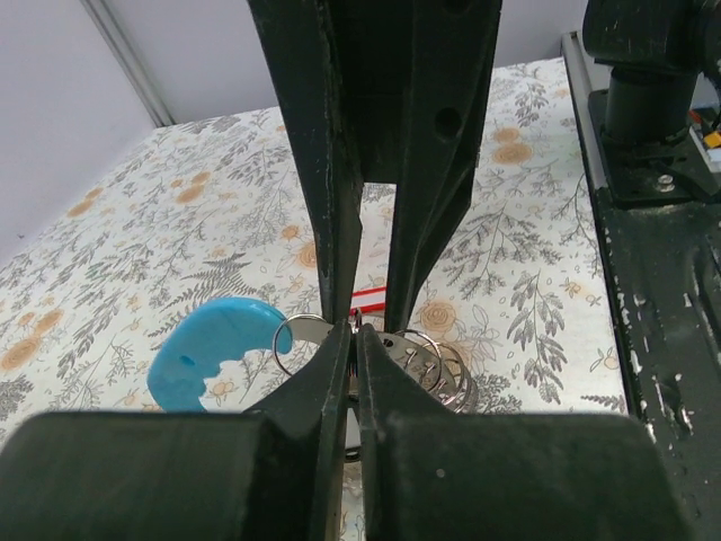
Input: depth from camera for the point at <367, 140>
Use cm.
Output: About 16.8 cm.
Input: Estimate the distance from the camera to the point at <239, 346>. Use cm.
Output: About 16.7 cm.
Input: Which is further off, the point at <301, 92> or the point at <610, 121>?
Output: The point at <610, 121>.
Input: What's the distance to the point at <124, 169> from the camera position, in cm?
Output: About 71.1 cm.
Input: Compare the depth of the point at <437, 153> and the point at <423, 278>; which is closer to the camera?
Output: The point at <437, 153>.
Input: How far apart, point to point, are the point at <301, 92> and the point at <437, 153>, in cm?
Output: About 4.5 cm.
